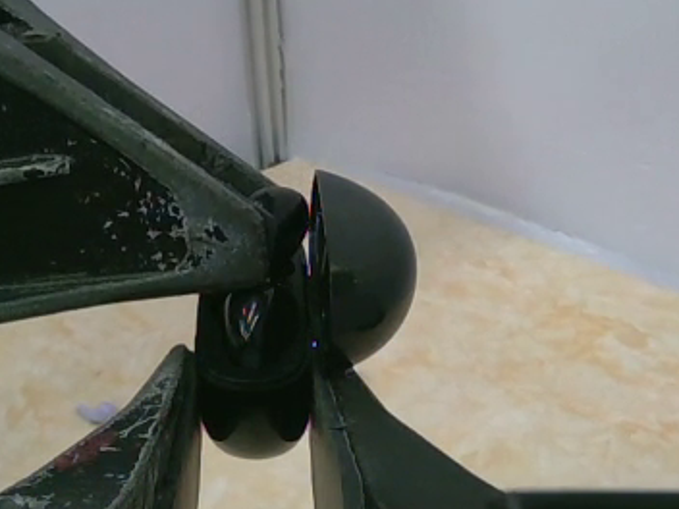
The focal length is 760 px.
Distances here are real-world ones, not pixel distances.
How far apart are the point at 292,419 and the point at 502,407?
40.2cm

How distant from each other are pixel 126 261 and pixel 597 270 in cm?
59.1

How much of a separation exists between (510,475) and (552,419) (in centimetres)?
6.1

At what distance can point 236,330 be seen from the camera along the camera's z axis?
0.401ft

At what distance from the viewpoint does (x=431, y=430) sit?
19.12 inches

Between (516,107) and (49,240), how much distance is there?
0.62 meters

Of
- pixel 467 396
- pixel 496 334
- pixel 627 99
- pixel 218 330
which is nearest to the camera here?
pixel 218 330

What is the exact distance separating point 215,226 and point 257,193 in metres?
0.01

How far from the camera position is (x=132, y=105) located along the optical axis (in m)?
0.13

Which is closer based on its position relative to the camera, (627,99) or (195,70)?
(627,99)

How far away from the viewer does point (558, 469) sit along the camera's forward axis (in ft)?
1.49

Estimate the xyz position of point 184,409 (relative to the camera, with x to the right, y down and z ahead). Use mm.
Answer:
(-23, 23, 112)

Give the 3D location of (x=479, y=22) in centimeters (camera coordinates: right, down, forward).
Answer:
(12.5, -20.9, 68.9)

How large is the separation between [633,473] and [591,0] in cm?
36.3

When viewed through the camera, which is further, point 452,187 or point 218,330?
point 452,187

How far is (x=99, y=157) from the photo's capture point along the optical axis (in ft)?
0.39

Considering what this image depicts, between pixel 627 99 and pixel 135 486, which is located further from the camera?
pixel 627 99

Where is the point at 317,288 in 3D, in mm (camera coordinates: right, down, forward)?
(-4, 6, 124)

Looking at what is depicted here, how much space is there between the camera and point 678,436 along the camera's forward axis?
0.48 metres

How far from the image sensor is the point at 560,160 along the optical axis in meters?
0.68

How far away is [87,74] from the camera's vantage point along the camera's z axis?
133 mm

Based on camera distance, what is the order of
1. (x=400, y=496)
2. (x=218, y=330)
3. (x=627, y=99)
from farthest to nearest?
(x=627, y=99), (x=218, y=330), (x=400, y=496)

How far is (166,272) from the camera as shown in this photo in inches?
4.87
